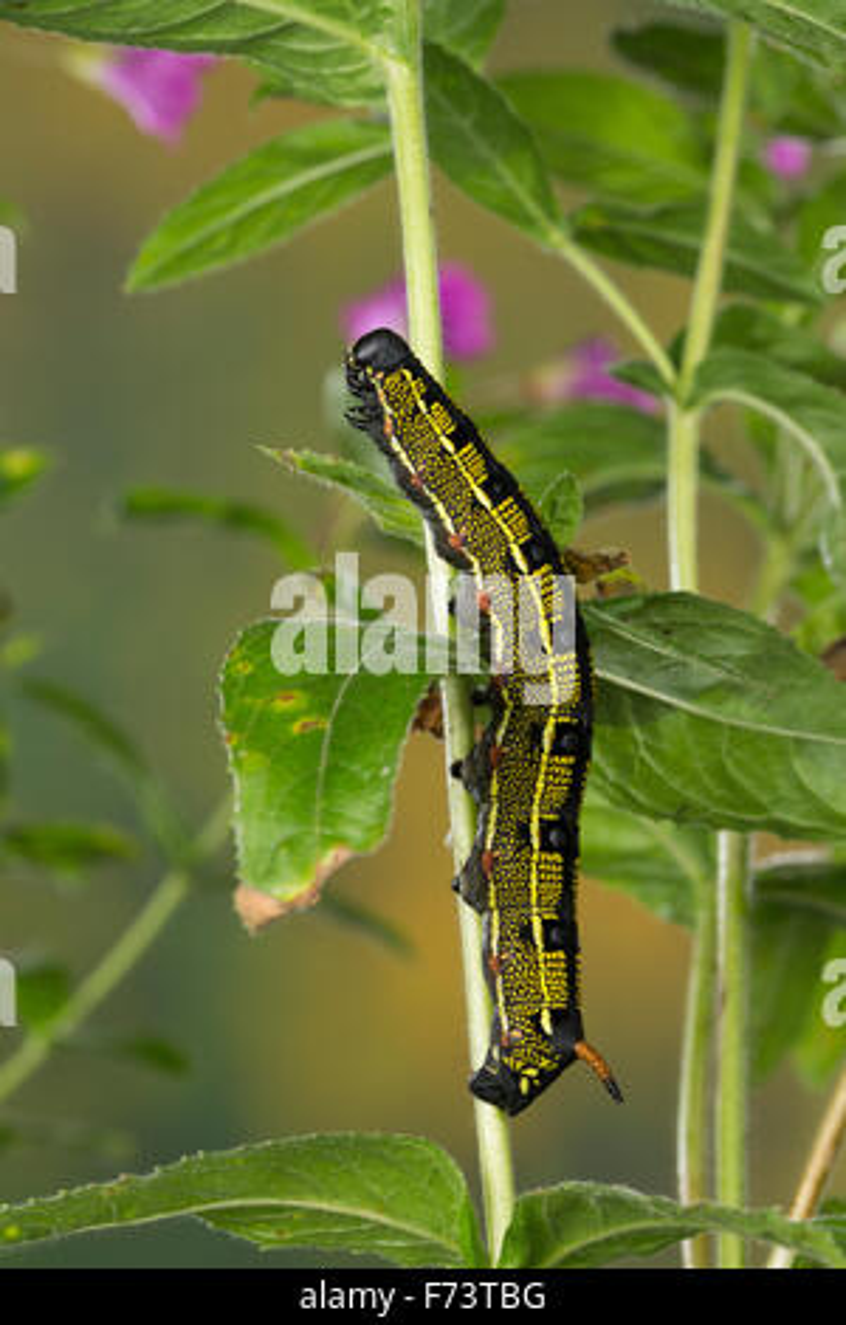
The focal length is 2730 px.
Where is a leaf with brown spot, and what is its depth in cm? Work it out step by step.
Pixel: (308, 765)
Opposite edges: (277, 917), (339, 624)
Apparent size = sqrt((339 - 277)**2 + (917 - 624)**2) = 299 px
Real size ~ 2.5 cm
Depth = focal length * real size / apparent size = 2730 * 2.5 / 299 = 22.8 cm
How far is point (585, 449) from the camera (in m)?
0.331
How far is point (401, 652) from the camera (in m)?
0.226
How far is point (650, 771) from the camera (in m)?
0.249
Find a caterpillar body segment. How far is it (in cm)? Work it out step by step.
Pixel: (517, 725)
Opposite edges: (399, 336), (562, 1069)
Apparent size = sqrt((562 - 399)**2 + (1069 - 336)**2) = 751 px
Real size ~ 6.5 cm
Depth = focal length * real size / apparent size = 2730 * 6.5 / 751 = 23.6 cm
